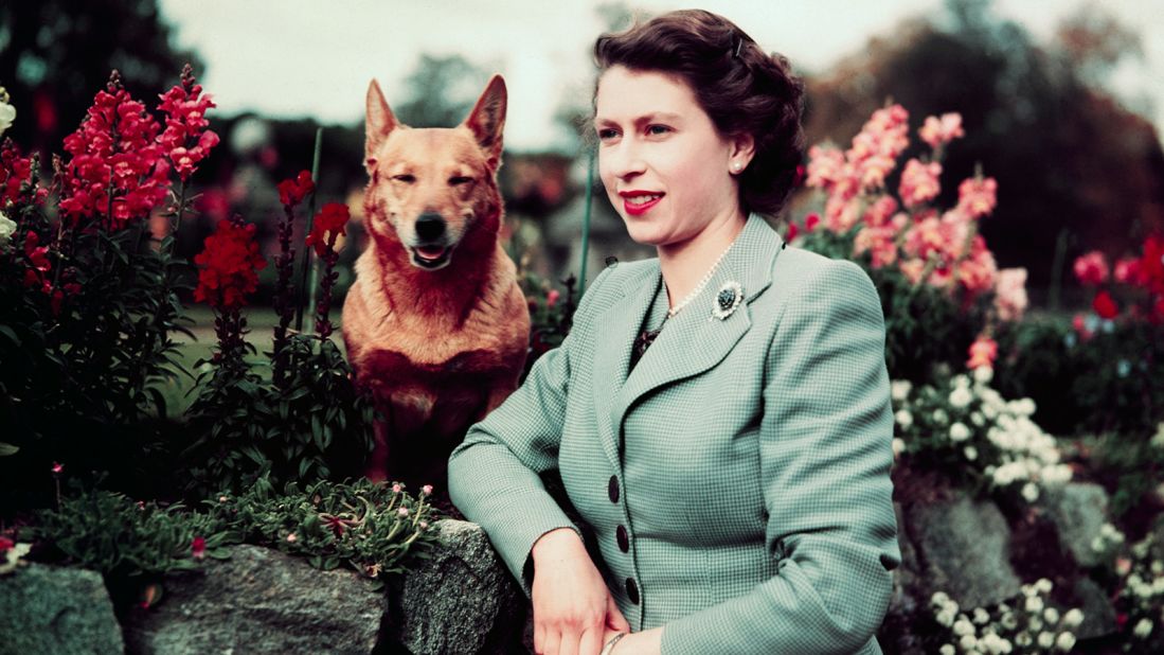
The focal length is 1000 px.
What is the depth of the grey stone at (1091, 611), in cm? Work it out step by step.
Endpoints: (1086, 575), (1095, 638)
Real size ≈ 33.5 cm
Apparent size = sqrt((1095 - 1086)^2 + (638 - 575)^2) = 64 px
Distance = focal length * real size / apparent size = 1000 * 33.5 / 64 = 523.4 cm
